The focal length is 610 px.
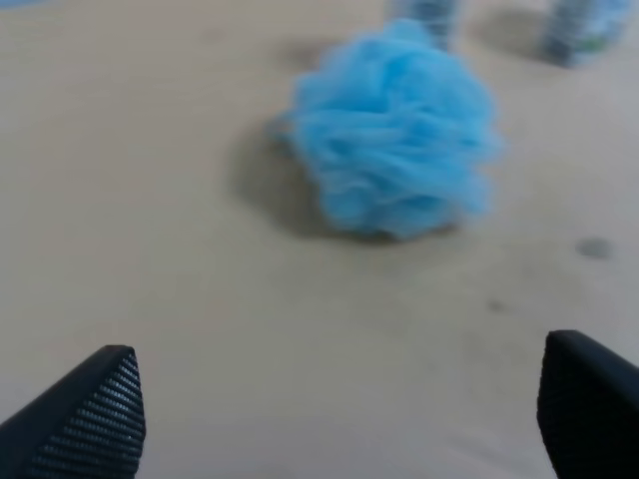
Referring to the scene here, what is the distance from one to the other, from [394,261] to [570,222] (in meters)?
0.137

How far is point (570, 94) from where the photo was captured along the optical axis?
530 millimetres

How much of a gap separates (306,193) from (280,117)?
83 mm

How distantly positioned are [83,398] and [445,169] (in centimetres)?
31.3

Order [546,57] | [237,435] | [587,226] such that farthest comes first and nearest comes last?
1. [546,57]
2. [587,226]
3. [237,435]

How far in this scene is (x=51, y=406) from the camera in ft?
0.297

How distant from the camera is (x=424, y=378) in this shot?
1.241ft

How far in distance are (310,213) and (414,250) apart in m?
0.082

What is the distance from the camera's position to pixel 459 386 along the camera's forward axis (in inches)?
14.80

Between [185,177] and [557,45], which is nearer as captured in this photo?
[185,177]

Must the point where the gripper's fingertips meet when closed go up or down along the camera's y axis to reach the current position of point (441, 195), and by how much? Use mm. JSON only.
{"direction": "up", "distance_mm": 57}

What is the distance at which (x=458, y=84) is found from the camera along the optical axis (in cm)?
39.5

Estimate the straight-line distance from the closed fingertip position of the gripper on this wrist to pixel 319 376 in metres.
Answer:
0.263

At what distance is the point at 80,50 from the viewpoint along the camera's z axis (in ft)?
1.789

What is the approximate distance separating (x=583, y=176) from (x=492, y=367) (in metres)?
0.186

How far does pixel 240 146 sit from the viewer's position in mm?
486

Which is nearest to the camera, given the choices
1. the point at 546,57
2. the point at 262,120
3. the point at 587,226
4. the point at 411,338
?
the point at 411,338

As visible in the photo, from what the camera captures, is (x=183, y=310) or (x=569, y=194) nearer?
(x=183, y=310)

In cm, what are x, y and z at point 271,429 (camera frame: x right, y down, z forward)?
(-3.0, 11.0, 35.7)

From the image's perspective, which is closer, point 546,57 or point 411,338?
point 411,338

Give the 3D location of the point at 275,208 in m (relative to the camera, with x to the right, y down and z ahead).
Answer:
(-0.035, -0.024, 0.451)

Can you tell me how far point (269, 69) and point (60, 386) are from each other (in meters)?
0.475

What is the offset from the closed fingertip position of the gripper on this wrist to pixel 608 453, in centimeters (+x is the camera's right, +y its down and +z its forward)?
(4.2, 0.6, -2.2)

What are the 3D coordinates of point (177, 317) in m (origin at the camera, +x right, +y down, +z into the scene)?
(-0.095, 0.050, 0.398)

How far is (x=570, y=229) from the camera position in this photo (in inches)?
17.61

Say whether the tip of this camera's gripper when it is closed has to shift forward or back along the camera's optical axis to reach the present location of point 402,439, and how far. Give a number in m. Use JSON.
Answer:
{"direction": "forward", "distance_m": 0.237}

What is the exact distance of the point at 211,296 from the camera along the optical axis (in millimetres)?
407
